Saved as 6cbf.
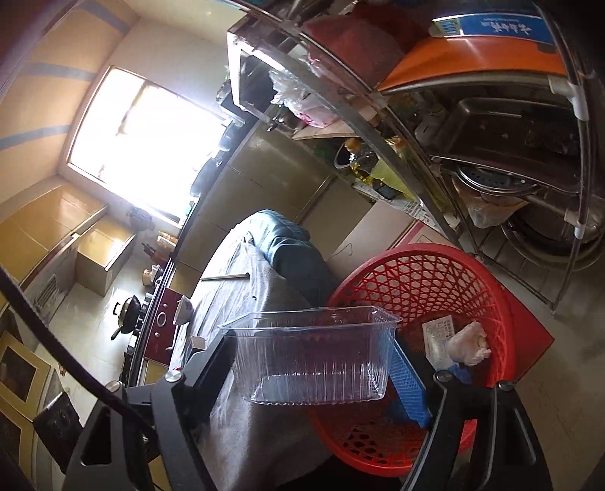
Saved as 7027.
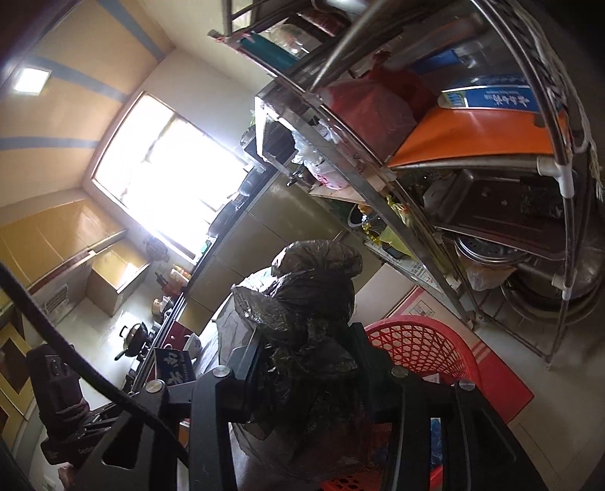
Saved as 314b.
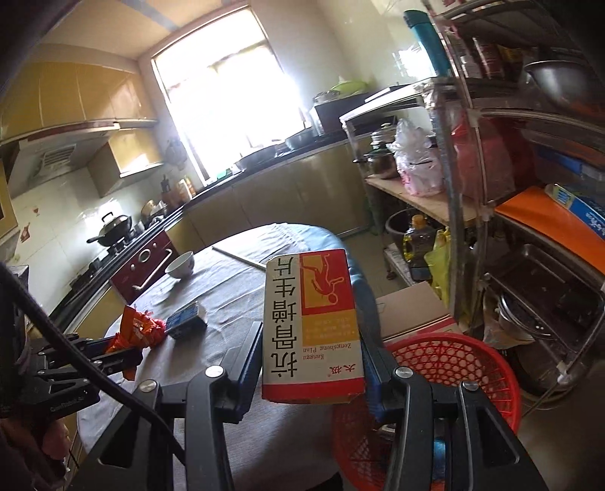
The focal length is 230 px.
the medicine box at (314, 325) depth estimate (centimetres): 10.2
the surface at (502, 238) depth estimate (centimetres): 55.7
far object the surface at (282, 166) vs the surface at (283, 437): surface at (282, 166)
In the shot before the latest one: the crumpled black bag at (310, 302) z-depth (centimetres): 11.2
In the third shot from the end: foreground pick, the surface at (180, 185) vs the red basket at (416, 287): red basket at (416, 287)
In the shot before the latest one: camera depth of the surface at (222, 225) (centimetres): 171.9
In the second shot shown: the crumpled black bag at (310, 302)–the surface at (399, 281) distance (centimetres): 43.2
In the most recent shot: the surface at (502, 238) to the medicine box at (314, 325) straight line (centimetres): 79.3
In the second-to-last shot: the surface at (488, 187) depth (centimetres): 35.2
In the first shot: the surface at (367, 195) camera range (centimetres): 98.7
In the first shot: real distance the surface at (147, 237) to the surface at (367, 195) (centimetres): 215.1
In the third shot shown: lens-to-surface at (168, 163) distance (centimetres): 184.3
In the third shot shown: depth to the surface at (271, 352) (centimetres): 9.8
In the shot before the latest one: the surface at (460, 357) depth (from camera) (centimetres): 18.0
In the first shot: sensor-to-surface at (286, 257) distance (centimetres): 34.3
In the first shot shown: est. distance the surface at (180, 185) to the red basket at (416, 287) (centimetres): 230.9
